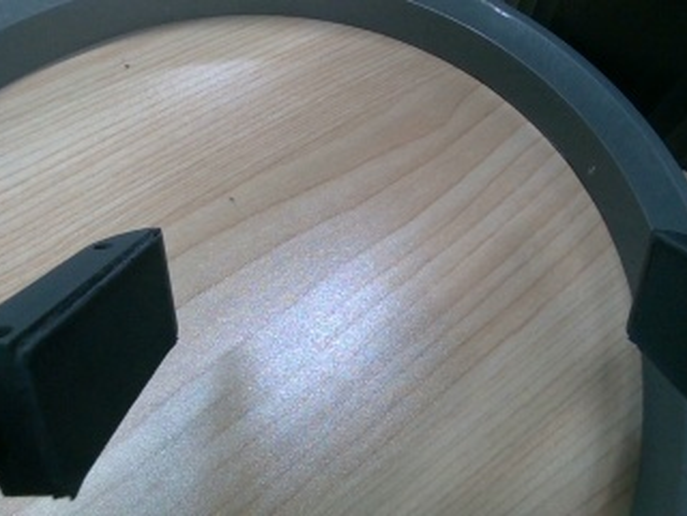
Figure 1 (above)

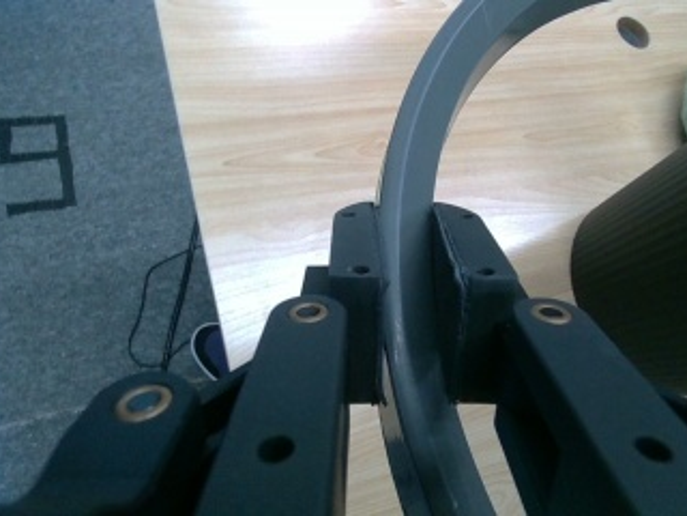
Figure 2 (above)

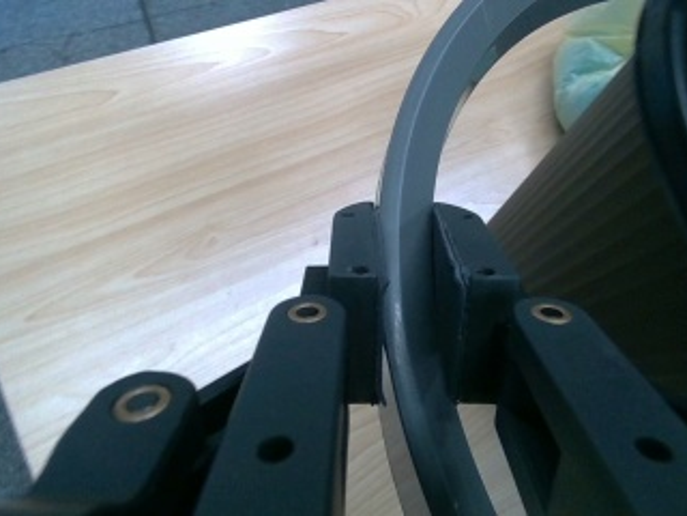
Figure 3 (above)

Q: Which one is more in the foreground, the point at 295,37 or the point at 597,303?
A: the point at 597,303
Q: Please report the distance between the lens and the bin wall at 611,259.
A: 7 inches
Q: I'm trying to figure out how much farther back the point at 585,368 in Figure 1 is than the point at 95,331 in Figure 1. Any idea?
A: 2 inches
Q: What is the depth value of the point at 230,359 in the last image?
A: 14 inches
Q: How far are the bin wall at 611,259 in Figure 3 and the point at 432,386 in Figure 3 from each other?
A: 6 inches
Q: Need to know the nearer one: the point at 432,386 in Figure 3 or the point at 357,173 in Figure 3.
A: the point at 432,386 in Figure 3
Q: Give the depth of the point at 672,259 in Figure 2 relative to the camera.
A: 12 inches
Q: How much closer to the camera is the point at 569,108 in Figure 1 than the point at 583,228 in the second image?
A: 11 inches
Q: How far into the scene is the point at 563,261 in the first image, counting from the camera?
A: 5 inches
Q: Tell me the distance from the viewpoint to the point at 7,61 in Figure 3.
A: 44 inches
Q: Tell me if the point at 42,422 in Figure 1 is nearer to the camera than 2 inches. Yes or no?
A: no
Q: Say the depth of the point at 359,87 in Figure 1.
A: 7 inches
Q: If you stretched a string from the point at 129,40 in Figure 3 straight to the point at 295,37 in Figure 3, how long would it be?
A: 37 inches
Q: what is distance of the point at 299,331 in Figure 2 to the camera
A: 3 inches
